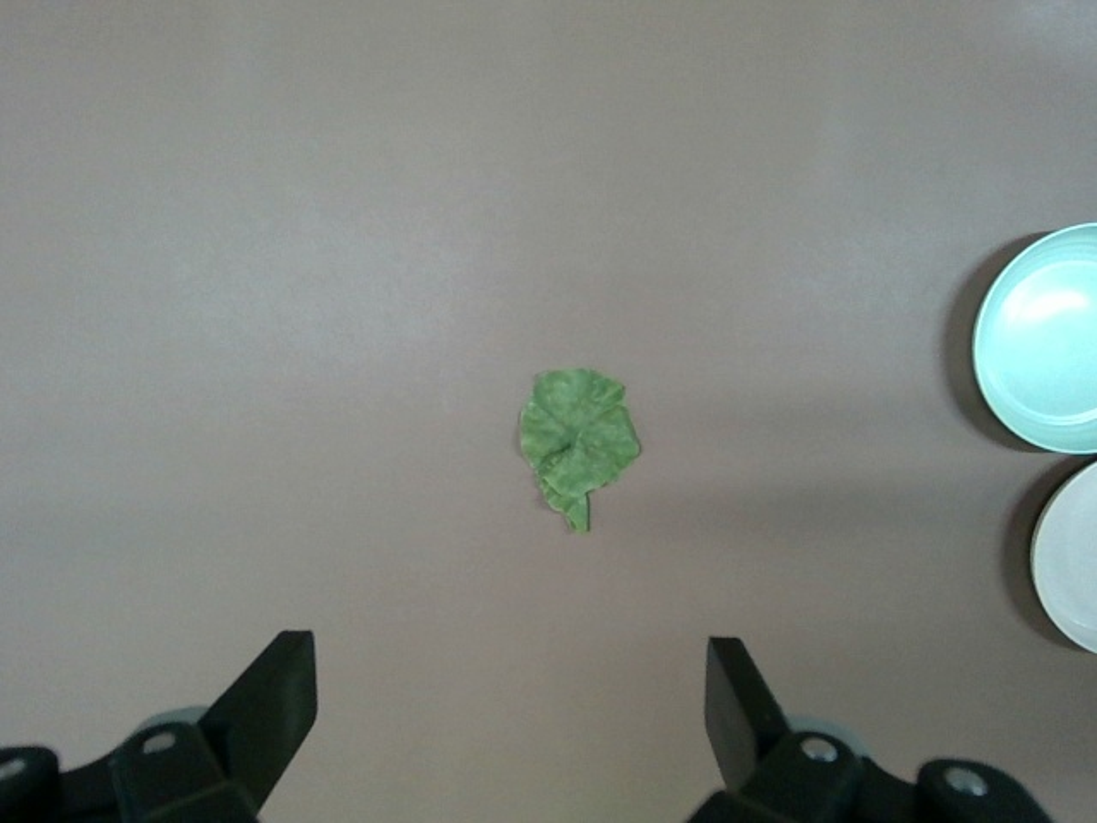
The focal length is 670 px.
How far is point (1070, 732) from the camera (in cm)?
63.4
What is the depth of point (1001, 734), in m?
0.634
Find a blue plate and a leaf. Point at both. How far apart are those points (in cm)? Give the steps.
Blue plate: pixel (1037, 316), depth: about 58.2 cm
Leaf: pixel (576, 429), depth: about 60.0 cm
Difference across the image: about 42.0 cm
Depth difference = 60.0 - 58.2 = 1.8 cm
Distance = sqrt(difference across the image^2 + depth difference^2) = sqrt(42.0^2 + 1.8^2) = 42.0 cm
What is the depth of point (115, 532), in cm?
61.9
